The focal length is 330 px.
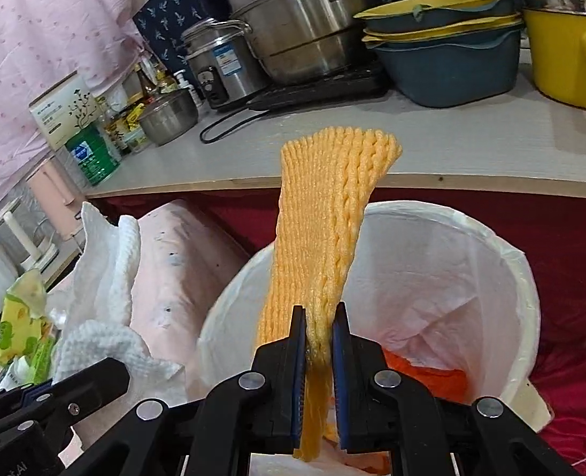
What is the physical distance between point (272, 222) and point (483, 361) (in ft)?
1.55

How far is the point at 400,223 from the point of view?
28.7cm

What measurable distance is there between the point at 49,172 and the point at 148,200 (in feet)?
1.15

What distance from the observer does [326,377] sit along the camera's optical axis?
0.11 metres

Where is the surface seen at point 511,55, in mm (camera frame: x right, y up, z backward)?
(269, 230, -301)

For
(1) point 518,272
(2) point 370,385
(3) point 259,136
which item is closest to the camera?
(2) point 370,385

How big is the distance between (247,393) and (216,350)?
19.1 cm

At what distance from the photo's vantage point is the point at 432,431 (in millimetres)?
57

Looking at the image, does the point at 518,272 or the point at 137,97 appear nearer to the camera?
the point at 518,272

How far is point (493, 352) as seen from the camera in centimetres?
22.6

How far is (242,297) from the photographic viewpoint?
0.960 ft

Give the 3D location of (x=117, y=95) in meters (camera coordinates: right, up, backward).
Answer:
(-0.741, 0.584, -1.152)

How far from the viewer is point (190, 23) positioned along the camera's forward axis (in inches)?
38.55

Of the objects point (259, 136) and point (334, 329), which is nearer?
point (334, 329)

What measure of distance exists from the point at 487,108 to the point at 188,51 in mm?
739

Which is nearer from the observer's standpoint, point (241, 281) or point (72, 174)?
point (241, 281)

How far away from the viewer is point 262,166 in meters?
0.44

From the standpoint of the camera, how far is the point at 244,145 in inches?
21.16

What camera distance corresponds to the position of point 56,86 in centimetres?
77.4

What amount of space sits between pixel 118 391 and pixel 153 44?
143.3 centimetres

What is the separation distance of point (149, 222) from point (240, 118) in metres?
0.32

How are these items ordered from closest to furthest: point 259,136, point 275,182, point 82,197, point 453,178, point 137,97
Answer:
1. point 453,178
2. point 275,182
3. point 259,136
4. point 82,197
5. point 137,97

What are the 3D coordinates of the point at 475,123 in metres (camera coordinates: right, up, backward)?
(0.202, 0.129, -0.315)
